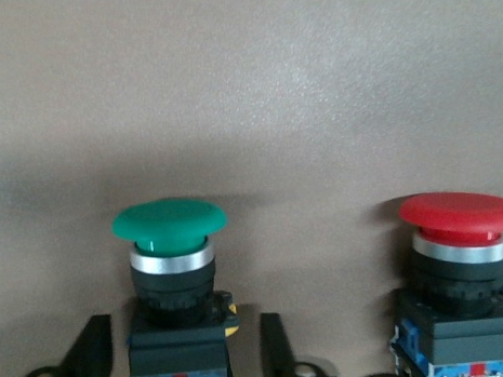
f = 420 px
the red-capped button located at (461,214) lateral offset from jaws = Right: 9 centimetres
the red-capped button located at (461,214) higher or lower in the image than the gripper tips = Higher
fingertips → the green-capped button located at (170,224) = 5 centimetres
